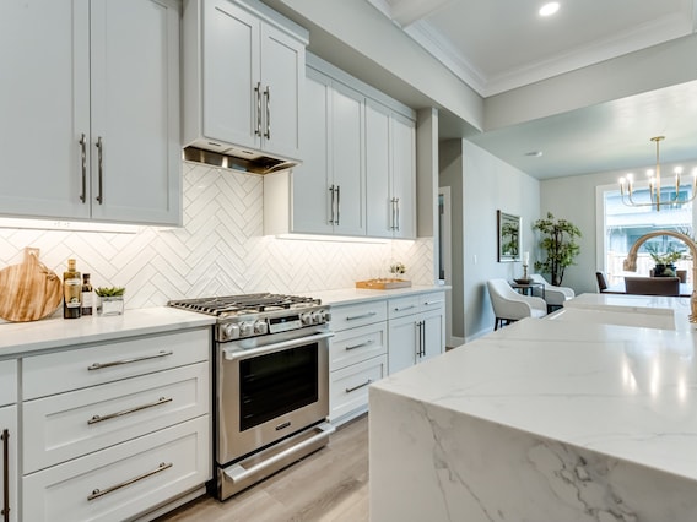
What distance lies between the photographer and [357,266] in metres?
3.61

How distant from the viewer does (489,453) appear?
0.61 metres

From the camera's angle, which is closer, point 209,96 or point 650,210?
point 209,96

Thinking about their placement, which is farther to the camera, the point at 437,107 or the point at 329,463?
the point at 437,107

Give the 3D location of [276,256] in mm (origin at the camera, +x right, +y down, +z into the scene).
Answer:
(-566, -34, 2878)

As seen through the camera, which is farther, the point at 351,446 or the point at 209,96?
the point at 351,446

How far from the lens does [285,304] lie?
2179mm

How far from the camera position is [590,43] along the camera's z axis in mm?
3617

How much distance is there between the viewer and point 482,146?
5.18m

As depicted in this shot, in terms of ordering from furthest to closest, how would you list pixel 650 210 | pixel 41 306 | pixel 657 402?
pixel 650 210 → pixel 41 306 → pixel 657 402

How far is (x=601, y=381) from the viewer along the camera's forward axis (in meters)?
0.79

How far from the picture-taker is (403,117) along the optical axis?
3.65 metres

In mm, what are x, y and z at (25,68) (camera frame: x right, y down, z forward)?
(-1362, -814, 1499)

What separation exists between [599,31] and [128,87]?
392 centimetres

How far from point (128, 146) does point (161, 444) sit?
143 cm

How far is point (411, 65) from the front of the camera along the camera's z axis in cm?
325

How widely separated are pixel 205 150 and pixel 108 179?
59cm

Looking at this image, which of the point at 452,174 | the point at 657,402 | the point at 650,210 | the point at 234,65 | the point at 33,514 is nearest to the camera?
the point at 657,402

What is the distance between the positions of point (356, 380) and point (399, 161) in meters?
2.07

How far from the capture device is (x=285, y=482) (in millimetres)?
1987

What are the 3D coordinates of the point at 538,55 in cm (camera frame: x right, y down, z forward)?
(190, -206, 380)

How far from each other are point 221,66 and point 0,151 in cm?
112

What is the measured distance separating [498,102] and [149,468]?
4.69m
